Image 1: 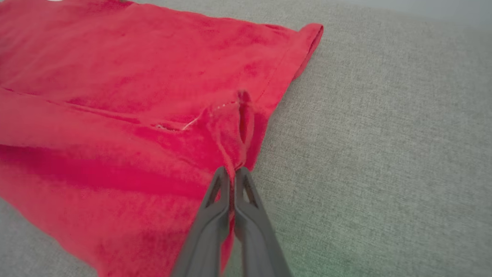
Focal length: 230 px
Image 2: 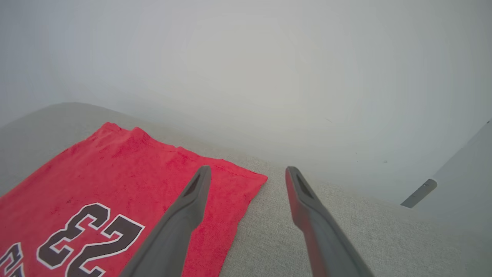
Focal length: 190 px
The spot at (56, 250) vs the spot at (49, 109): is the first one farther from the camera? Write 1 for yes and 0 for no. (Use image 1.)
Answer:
0
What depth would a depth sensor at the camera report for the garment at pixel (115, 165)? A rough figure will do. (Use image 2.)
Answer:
31 centimeters or so.
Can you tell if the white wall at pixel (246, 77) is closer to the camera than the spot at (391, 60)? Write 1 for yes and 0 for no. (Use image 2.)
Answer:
0
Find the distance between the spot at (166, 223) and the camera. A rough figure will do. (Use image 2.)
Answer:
About 7 centimeters.
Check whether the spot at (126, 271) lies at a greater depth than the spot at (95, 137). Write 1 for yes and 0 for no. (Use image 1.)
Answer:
0
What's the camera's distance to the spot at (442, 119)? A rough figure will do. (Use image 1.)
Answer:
It's roughly 16 centimeters from the lens.
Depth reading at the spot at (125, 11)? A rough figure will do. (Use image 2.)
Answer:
Depth: 45 centimeters.
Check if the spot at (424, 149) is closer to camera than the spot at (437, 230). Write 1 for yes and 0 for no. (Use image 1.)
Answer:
0
